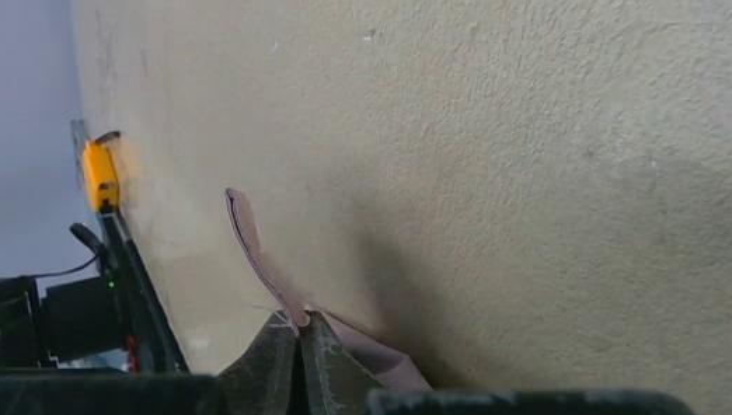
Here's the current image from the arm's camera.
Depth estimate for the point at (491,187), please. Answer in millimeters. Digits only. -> 112
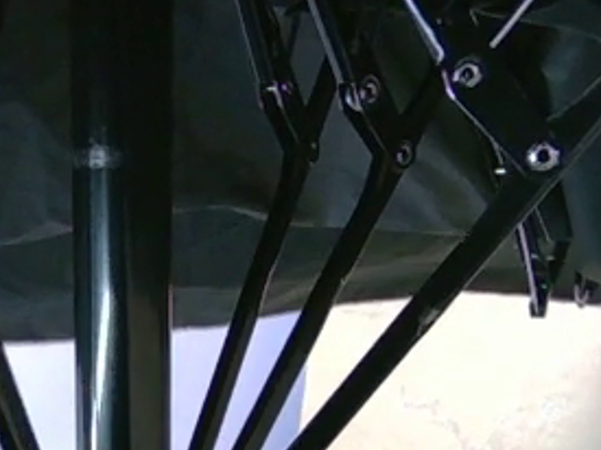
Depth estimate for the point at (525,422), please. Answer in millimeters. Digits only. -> 509
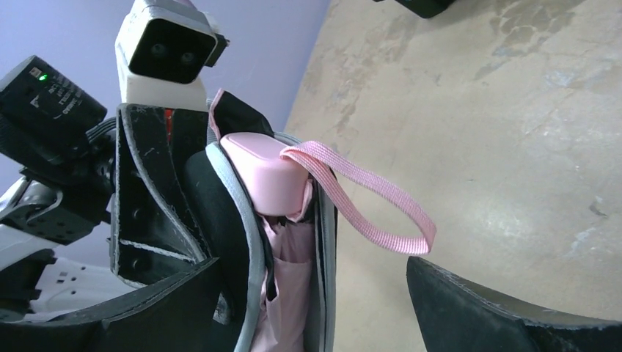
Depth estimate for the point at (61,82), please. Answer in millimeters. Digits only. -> 215
